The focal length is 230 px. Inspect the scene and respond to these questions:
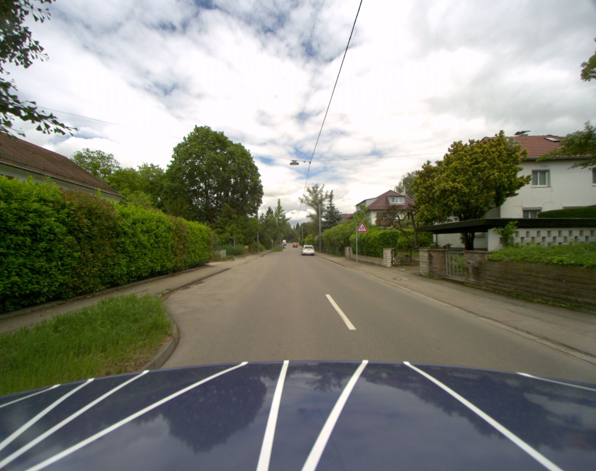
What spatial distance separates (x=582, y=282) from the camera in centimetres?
500

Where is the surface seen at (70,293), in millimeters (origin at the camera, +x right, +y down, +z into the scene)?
(-6270, 1603, 6051)

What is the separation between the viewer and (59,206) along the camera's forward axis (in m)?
5.75

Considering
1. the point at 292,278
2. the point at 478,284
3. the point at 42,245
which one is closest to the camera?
the point at 42,245

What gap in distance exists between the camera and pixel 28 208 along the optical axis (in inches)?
193

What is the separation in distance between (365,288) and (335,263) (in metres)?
11.1

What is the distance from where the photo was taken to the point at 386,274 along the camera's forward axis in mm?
12103

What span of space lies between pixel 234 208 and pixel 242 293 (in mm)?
36379

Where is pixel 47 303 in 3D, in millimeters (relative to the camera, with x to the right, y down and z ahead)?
(-6126, 1646, 5336)

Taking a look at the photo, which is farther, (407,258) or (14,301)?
(407,258)

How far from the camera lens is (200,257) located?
48.7 feet

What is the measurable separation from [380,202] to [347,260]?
2297 centimetres

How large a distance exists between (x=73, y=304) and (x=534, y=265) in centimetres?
1204

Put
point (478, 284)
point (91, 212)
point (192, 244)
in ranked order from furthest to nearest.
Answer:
point (192, 244)
point (478, 284)
point (91, 212)

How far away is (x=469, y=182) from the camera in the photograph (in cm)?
1433

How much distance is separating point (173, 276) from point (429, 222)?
1612 centimetres

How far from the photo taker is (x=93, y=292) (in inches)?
262

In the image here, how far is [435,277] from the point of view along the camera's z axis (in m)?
9.72

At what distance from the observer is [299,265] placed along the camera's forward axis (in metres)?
17.8

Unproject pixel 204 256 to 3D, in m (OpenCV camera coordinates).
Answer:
(-6.38, 1.45, 15.44)

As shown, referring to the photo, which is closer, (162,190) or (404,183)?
(162,190)

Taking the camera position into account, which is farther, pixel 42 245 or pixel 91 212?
pixel 91 212

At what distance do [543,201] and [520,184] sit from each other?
436cm
